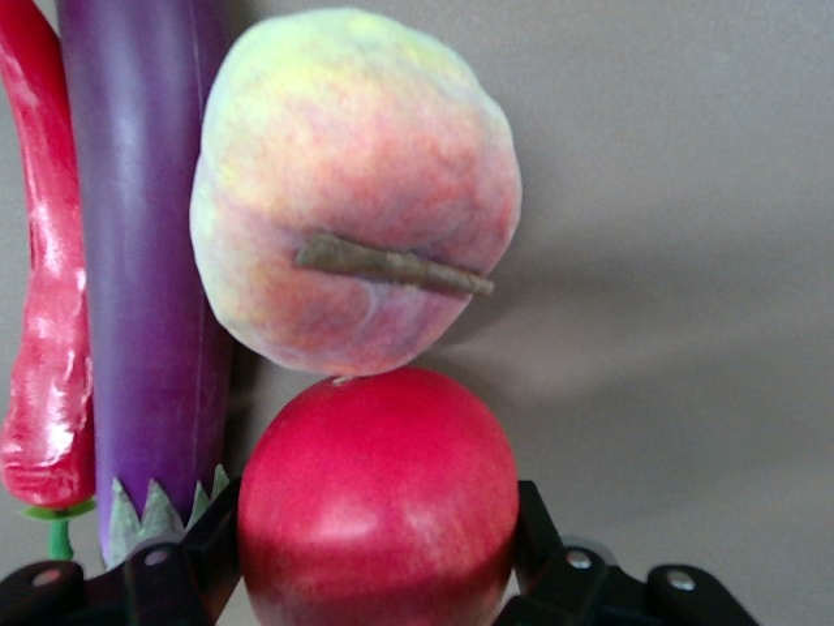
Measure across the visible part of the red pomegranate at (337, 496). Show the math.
True size: about 6.8 cm
Opposite edges: (240, 496), (517, 496)
Apparent size = 517 - 240 = 277 px
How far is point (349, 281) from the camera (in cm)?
10.1
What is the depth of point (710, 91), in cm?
15.2
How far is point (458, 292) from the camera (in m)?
0.12
